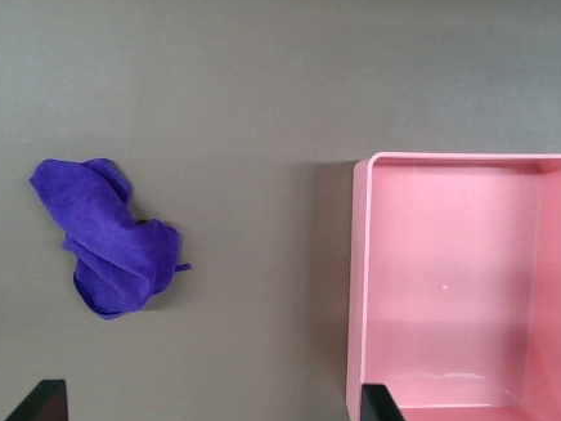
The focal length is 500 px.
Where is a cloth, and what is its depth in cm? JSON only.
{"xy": [126, 255], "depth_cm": 50.8}
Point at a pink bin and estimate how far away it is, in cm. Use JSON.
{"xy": [478, 249], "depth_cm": 58.2}
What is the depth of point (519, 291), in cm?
59.0
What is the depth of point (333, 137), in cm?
56.5
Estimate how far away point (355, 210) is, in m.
0.55
